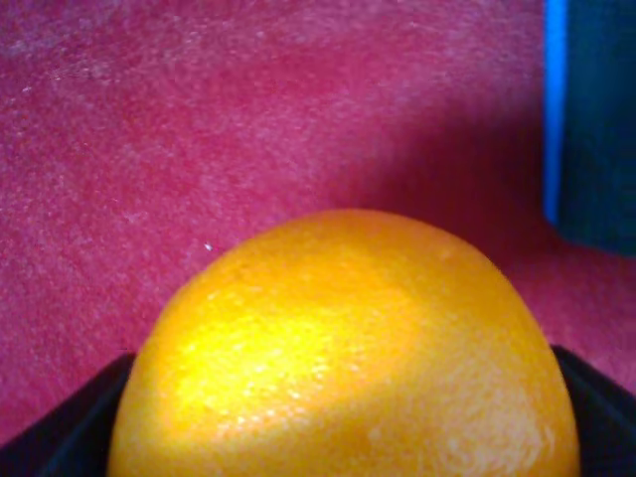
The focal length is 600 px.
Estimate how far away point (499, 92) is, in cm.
20.4
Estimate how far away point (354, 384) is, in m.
0.076
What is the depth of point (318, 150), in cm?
21.1
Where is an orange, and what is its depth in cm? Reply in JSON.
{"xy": [352, 343], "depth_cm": 7.8}
